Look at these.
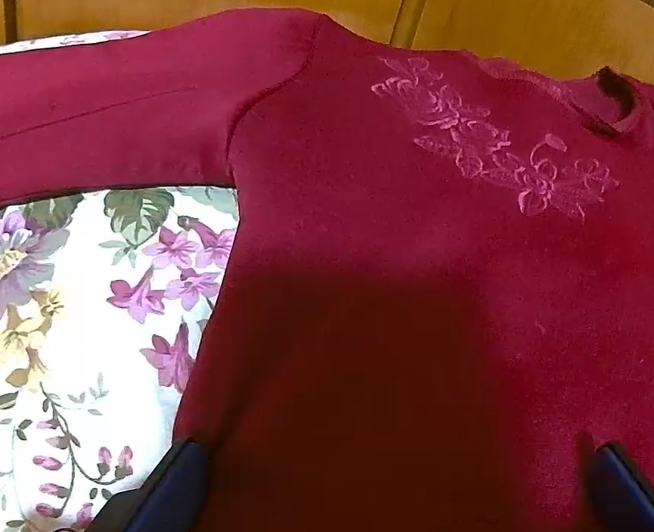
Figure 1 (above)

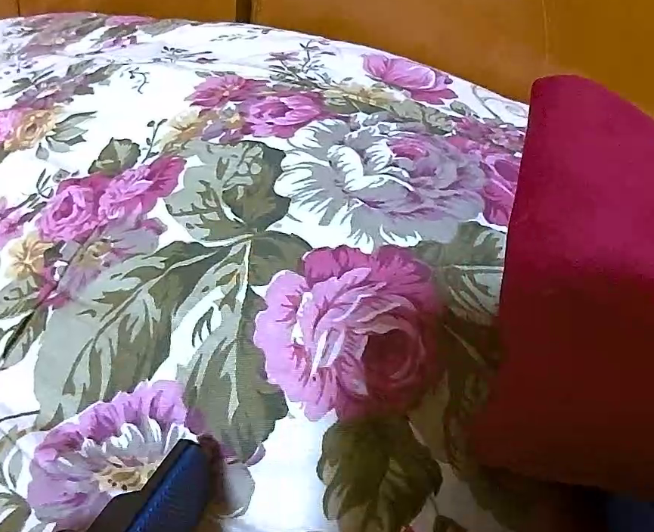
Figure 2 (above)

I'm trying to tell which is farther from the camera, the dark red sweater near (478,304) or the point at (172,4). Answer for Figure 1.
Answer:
The point at (172,4).
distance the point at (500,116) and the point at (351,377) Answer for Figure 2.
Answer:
19.7 centimeters.
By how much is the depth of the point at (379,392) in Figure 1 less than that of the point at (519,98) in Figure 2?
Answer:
17.6 centimeters.
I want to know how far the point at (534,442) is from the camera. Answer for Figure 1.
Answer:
11.6 centimeters.
